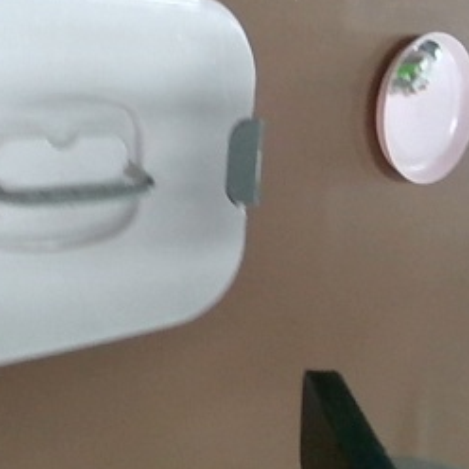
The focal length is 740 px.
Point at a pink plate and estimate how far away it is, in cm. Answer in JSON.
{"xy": [430, 95], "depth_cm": 88.5}
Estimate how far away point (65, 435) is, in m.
0.677
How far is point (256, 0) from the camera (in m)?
0.732
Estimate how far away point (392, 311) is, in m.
0.929
